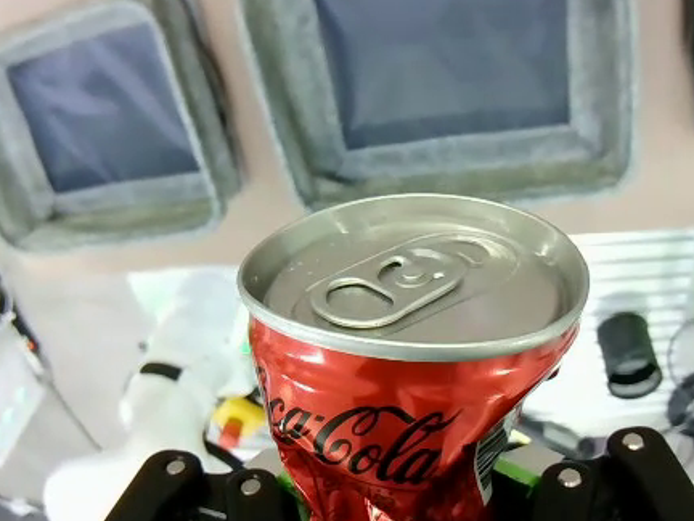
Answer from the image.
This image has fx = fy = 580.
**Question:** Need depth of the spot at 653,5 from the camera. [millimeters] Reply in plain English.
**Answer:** Looks like 414 mm.

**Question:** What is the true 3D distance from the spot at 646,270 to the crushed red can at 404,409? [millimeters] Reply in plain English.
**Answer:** Approximately 744 mm.

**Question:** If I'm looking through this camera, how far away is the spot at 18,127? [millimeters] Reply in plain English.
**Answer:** Close to 574 mm.

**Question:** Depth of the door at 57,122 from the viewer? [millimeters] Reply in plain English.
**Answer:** There isn't a door in this view.

